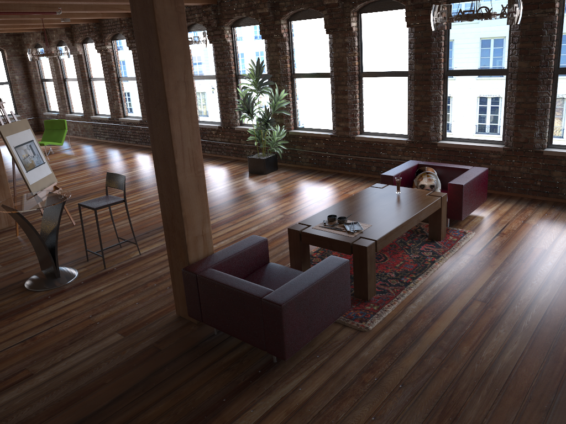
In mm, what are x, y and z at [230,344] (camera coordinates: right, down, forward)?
(-427, 1253, 3957)

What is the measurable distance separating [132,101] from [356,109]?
6806 mm

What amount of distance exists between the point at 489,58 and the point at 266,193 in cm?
383

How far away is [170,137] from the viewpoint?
3808 mm

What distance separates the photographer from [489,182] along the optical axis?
23.3 feet

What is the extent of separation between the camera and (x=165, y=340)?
13.4 feet

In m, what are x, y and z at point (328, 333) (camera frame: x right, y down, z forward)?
(0.37, 1.18, 4.01)

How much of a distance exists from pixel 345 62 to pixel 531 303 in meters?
5.10

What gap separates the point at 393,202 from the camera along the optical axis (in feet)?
17.5

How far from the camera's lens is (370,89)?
8160mm

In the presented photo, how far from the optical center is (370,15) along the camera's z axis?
25.7 ft

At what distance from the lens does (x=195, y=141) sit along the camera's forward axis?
13.1 ft

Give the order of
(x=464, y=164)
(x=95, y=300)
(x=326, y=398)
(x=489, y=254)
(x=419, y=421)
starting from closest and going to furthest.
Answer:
(x=419, y=421), (x=326, y=398), (x=95, y=300), (x=489, y=254), (x=464, y=164)

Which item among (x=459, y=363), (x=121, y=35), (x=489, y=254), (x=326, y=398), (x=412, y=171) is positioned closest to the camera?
(x=326, y=398)

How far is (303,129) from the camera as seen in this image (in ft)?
30.4

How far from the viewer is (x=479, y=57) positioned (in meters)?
6.93

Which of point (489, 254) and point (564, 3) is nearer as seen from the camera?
point (489, 254)

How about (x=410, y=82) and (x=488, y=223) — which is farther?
(x=410, y=82)

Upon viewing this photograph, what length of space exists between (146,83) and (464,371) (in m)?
3.17

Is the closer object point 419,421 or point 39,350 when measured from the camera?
point 419,421

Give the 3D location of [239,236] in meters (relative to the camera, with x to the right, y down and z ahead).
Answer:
(-0.56, 0.60, 6.18)

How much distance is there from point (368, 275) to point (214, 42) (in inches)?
280

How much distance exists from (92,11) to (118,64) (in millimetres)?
3580
